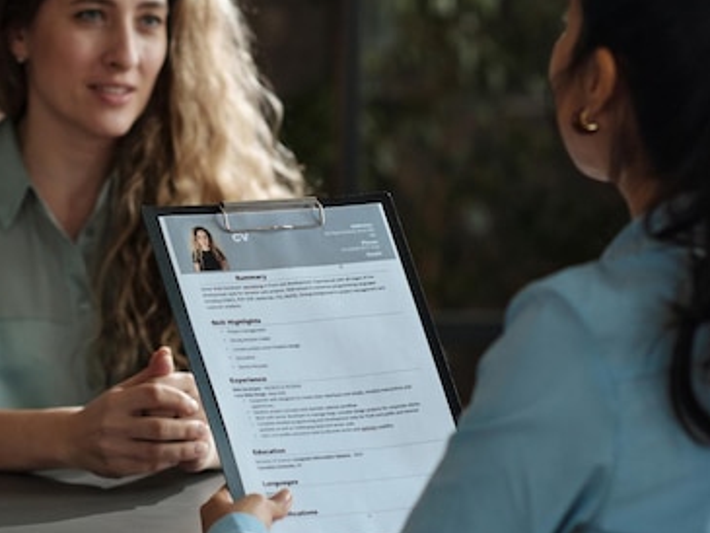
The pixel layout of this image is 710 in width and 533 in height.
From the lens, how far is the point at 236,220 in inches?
60.7

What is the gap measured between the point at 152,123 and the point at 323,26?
3.42 metres

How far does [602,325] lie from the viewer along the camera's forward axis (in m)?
1.10

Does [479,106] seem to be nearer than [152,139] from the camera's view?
No

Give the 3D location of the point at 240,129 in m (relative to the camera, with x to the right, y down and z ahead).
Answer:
(-0.15, -0.18, 2.30)

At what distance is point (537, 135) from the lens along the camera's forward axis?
606 cm

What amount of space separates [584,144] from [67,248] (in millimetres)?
1039

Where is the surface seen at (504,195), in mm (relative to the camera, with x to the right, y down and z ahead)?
(508, -241, 6080)

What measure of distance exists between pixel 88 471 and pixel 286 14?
3.94 metres

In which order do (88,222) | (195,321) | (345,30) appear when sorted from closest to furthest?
(195,321) → (88,222) → (345,30)

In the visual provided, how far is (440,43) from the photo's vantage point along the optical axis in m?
6.02

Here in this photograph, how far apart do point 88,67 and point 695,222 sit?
1172mm

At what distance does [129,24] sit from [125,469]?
68 cm

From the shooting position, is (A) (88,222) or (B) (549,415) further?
(A) (88,222)

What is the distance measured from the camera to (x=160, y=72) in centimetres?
224

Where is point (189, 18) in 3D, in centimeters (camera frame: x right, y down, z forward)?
(-21, -31, 224)

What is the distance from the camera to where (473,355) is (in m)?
5.06

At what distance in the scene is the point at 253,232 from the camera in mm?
1541

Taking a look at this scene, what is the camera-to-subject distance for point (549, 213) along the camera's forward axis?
6.04 m

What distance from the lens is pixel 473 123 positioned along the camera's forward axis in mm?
6079

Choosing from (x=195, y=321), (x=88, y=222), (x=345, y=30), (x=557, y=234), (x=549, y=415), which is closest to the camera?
(x=549, y=415)

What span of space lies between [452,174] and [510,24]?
54 centimetres

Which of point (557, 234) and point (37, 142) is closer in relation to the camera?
point (37, 142)
